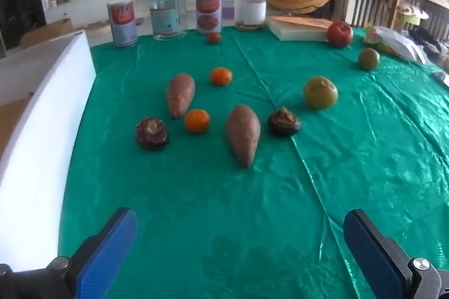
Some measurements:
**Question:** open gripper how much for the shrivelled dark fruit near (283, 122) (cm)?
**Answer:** It measures about 3.6 centimetres.

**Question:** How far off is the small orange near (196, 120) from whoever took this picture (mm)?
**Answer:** I'd say 299 millimetres.

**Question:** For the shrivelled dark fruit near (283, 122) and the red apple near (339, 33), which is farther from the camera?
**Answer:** My answer is the red apple.

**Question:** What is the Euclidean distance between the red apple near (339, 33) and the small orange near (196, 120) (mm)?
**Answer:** Just about 428 millimetres.

